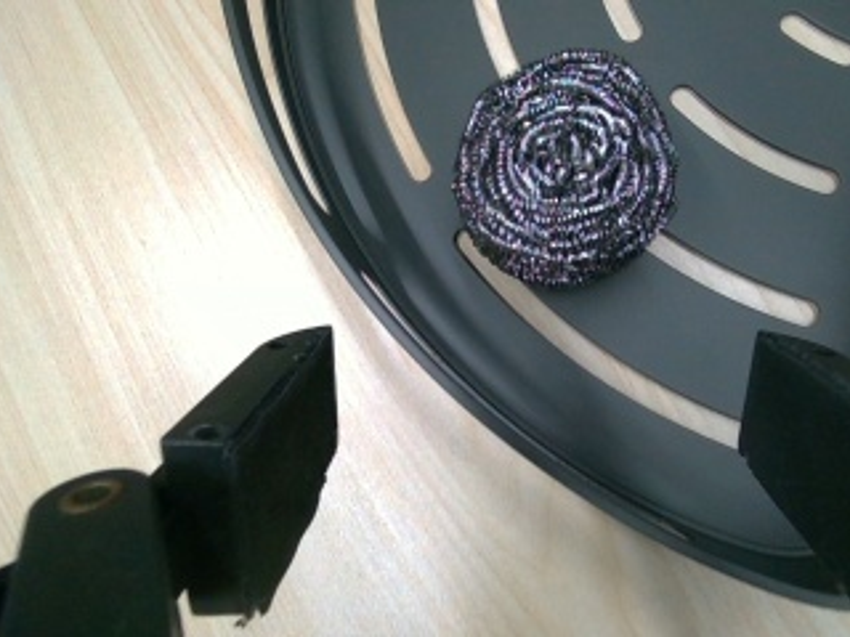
width of the round steel-wool scourer:
5.5 cm
the round steel-wool scourer or the dark grey slotted tray in front:
The round steel-wool scourer
